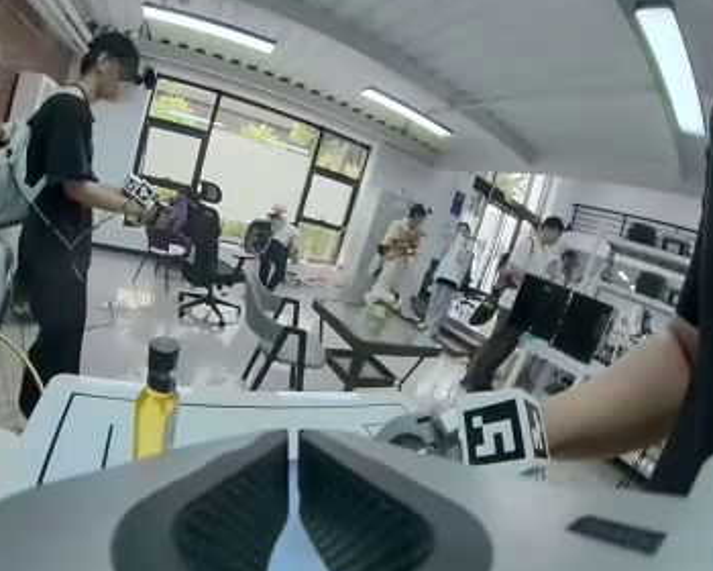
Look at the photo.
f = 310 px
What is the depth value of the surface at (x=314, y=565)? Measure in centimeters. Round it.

29

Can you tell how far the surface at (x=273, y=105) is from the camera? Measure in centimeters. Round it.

389

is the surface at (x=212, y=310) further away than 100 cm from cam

Yes

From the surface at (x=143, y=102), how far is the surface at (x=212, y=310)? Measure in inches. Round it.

116

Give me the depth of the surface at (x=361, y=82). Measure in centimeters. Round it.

339

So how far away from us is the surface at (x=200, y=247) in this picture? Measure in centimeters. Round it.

226

